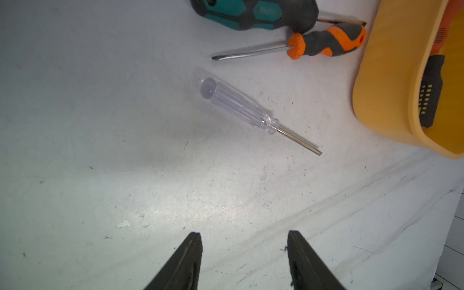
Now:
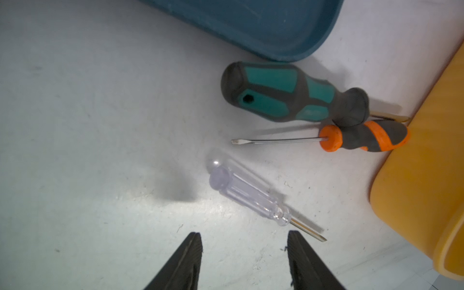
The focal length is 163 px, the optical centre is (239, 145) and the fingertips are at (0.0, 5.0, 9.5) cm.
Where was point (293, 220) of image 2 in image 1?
[284, 131]
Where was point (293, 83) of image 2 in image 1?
out of view
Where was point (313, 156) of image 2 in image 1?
[287, 71]
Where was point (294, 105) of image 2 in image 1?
[249, 1]
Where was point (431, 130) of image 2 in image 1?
[387, 25]
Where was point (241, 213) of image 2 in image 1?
[236, 129]
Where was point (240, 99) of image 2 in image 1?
[205, 2]
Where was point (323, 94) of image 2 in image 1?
out of view
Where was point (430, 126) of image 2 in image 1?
[385, 23]
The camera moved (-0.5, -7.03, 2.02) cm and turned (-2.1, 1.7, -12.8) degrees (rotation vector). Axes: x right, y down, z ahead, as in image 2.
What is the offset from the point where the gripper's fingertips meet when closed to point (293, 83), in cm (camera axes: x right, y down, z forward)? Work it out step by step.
Match in image 1: out of view, so can't triangulate
Estimated depth ~ 8.0 cm
Right of the camera ~ 2.6 cm
Down from the camera ~ -2.8 cm
Offset = (right, down, depth) - fingertips = (2.6, -2.8, 8.0) - (0.0, 5.0, 9.5) = (2.6, -7.8, -1.5) cm
Would the fingertips close on that exact spot? no
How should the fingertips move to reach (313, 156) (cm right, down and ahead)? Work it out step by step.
Match in image 1: (287, 71)
Lens distortion: small
Without the rotation = (287, 71) rotated by (2.1, -1.7, 12.8) degrees = (298, 77)
Disparity in y = 77 - 156 = -79 px
Pixels from centre = 77 - 145 = -68 px
Depth = (focal length * move down - pixels from centre * move ahead) / disparity = (163 * (-7.03) - (-68) * 2.02) / (-79) = (-1145.89 - (-137.36)) / (-79) = -1008.53 / (-79) = 12.8 cm
Right of the camera = (x - centre x) * depth / focal length = (313 - 239) * 12.8 / 163 = 5.8 cm
Down from the camera = (y - centre y) * depth / focal length = (156 - 145) * 12.8 / 163 = 0.9 cm
Offset = (right, down, depth) - fingertips = (5.8, 0.9, 12.8) - (0.0, 5.0, 9.5) = (5.8, -4.1, 3.3) cm
Would the fingertips close on that exact spot? no
